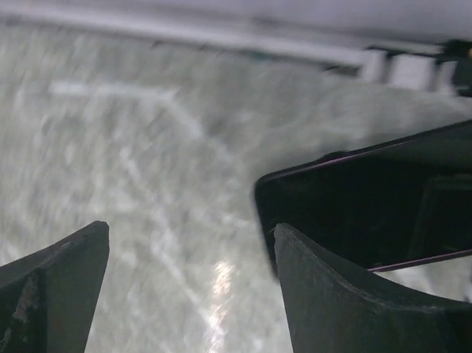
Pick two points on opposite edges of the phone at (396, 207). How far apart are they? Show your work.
Physical size ~ 7.5 cm
Edge pixels: (381, 144), (410, 265)
Apparent size = sqrt((410 - 381)**2 + (265 - 144)**2) = 124 px
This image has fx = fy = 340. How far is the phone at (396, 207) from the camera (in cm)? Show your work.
Depth = focal length * physical size / apparent size = 340 * 7.5 / 124 = 20.6 cm
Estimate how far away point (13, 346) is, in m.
0.077
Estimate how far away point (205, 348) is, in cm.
25.0
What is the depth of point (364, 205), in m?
0.208
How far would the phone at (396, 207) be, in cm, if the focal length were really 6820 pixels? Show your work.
Depth = focal length * physical size / apparent size = 6820 * 7.5 / 124 = 412.5 cm
